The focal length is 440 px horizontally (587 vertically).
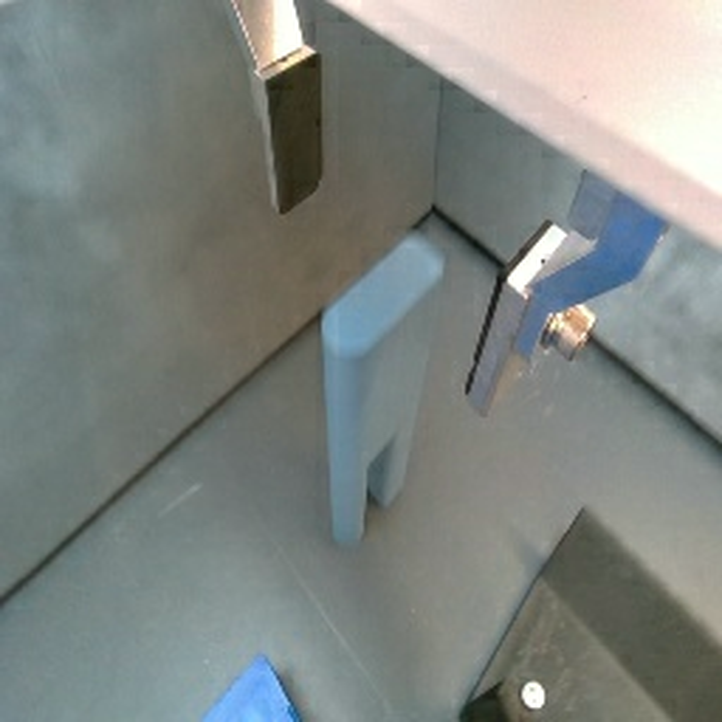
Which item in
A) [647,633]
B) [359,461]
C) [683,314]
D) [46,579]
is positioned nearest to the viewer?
[359,461]

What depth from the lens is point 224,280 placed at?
30.7 centimetres

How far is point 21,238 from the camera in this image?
246mm

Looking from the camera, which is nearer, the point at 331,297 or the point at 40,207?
the point at 40,207

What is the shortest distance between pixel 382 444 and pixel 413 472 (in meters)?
0.09

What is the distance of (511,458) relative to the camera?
302 millimetres

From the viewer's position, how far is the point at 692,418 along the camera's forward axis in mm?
308

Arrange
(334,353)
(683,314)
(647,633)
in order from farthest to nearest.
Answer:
(683,314), (647,633), (334,353)

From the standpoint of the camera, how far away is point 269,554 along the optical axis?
271 millimetres

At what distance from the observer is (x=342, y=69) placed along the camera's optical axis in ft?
1.14

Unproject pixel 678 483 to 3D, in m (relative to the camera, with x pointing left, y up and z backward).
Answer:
(-0.220, -0.061, -0.295)

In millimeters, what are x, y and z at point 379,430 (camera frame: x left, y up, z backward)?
(-12, -23, -204)

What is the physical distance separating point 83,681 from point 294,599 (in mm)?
118

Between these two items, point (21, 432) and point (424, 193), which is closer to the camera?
point (21, 432)

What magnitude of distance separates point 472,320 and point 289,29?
26.6 cm

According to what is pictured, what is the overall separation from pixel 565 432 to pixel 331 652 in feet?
0.64

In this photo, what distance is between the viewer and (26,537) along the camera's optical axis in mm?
255

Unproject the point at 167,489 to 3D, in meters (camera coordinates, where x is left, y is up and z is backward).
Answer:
(0.121, -0.062, -0.288)

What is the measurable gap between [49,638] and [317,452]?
0.567 feet

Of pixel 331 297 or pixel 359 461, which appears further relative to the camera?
pixel 331 297

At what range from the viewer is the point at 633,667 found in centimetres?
23.6

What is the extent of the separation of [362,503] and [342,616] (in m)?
0.06

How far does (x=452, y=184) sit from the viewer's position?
398 millimetres
